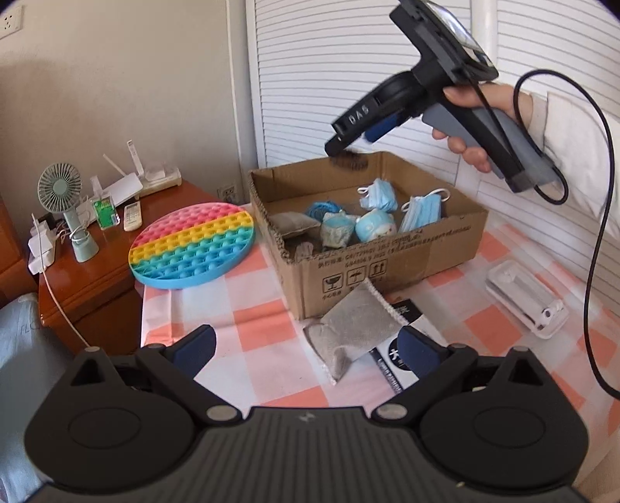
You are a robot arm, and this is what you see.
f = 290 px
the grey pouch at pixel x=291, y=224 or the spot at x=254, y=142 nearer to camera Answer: The grey pouch at pixel x=291, y=224
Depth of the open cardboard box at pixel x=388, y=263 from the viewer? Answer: Roughly 280 millimeters
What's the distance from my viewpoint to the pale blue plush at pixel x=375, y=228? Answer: Roughly 322 millimeters
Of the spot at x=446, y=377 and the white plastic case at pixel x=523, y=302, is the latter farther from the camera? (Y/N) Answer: Y
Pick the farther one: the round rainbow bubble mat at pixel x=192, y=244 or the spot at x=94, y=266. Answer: The spot at x=94, y=266
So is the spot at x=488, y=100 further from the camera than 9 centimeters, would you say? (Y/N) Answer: Y
